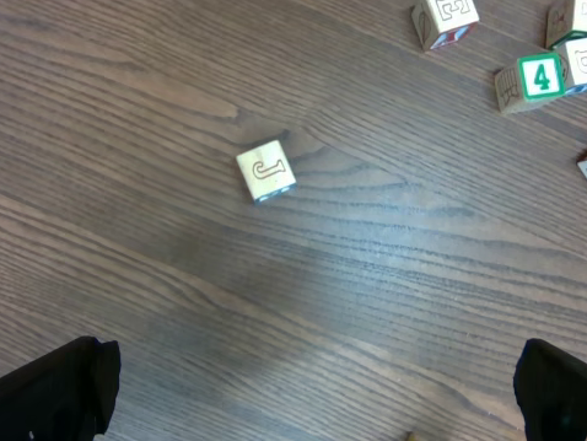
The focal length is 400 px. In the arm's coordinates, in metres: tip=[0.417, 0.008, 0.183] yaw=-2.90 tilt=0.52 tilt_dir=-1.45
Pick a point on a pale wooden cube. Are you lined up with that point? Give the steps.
Pale wooden cube: at (264, 163)
Where the gripper would land: (282, 285)
Offset right in the picture: about -0.013 m
Offset up in the picture: about 0.080 m
Picture right, in the arm's axes = (cos(yaw), sin(yaw)) = (cos(-2.90), sin(-2.90)) = (-0.971, -0.239)
Picture up, in the arm's axes = (-sin(yaw), cos(yaw)) = (0.239, -0.971)
Move = offset right * picture right + offset up * picture up = -0.013 * (-0.971, -0.239) + 0.080 * (0.239, -0.971) = (0.032, -0.075) m
Target = tip + move = (0.417, 0.008) + (0.032, -0.075) = (0.449, -0.067) m
Length of the move = sqrt(0.032^2 + (-0.075)^2) = 0.082 m
Lined up (within 0.02 m)? 0.082 >= 0.02, so no
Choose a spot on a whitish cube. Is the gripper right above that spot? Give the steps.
Whitish cube: at (580, 17)
Where the gripper would land: (282, 285)
Offset right in the picture: about 0.201 m
Offset up in the picture: about 0.186 m
Picture right, in the arm's axes = (cos(yaw), sin(yaw)) = (cos(-2.90), sin(-2.90)) = (-0.971, -0.239)
Picture up, in the arm's axes = (-sin(yaw), cos(yaw)) = (0.239, -0.971)
Move = offset right * picture right + offset up * picture up = 0.201 * (-0.971, -0.239) + 0.186 * (0.239, -0.971) = (-0.151, -0.229) m
Target = tip + move = (0.417, 0.008) + (-0.151, -0.229) = (0.266, -0.221) m
Length of the move = sqrt((-0.151)^2 + (-0.229)^2) = 0.274 m
Lined up (within 0.02 m)? 0.274 >= 0.02, so no
